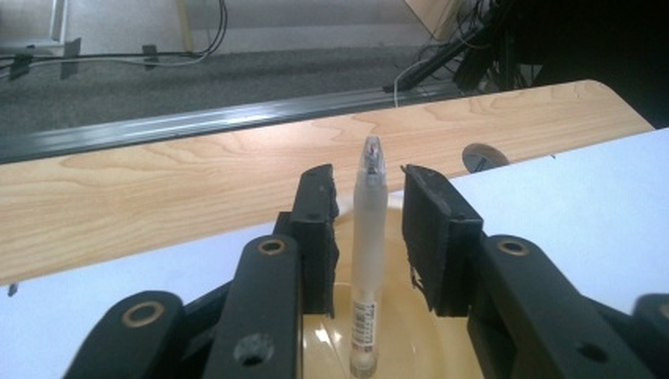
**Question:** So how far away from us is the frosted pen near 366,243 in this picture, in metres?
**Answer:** 0.110 m

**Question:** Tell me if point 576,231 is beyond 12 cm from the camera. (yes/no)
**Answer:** yes

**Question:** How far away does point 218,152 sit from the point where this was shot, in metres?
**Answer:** 0.275 m

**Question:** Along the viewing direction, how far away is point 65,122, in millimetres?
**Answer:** 1015 mm

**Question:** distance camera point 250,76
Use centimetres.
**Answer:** 126.7 cm

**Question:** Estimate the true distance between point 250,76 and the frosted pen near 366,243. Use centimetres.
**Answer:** 127.9 cm

